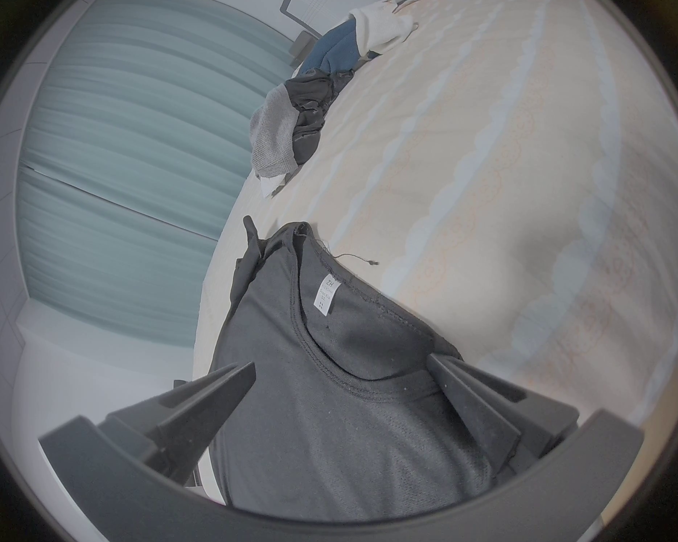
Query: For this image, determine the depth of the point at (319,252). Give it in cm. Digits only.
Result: 17.1
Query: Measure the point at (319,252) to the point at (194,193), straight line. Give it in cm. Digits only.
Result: 157.6
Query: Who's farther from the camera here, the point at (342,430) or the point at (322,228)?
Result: point at (322,228)
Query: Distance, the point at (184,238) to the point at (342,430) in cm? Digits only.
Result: 181.0
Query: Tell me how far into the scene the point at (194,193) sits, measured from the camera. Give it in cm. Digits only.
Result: 115.6
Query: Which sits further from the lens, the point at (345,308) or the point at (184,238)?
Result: point at (184,238)
